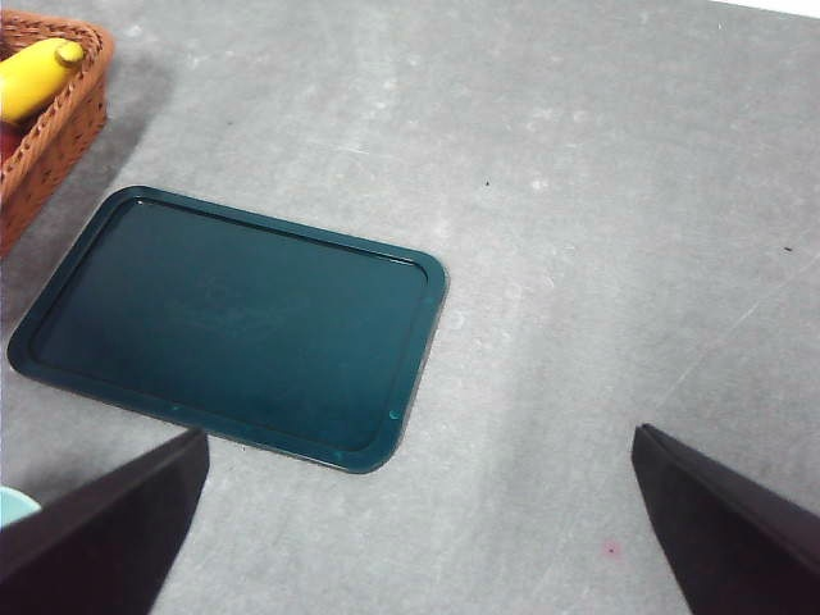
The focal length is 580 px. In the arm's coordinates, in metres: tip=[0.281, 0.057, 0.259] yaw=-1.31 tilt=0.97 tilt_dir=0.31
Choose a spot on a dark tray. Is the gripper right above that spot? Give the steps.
Dark tray: pixel (258, 329)
Spot straight below the gripper: (445, 599)
Gap right in the image ≈ -0.124 m
Gap up in the image ≈ 0.163 m
Image right, in the arm's axes = (cos(yaw), sin(yaw)) = (cos(-1.31), sin(-1.31)) = (0.258, -0.966)
Image up, in the arm's axes = (-sin(yaw), cos(yaw)) = (0.966, 0.258)
Move = gap right × image right + gap up × image up = -0.124 × (0.258, -0.966) + 0.163 × (0.966, 0.258) = (0.125, 0.162) m
Goal = tip + move = (0.281, 0.057) + (0.125, 0.162) = (0.406, 0.219) m
Length of the move = √(0.125² + 0.162²) = 0.205 m
Lined up (within 0.02 m)? 0.205 ≥ 0.02, so no
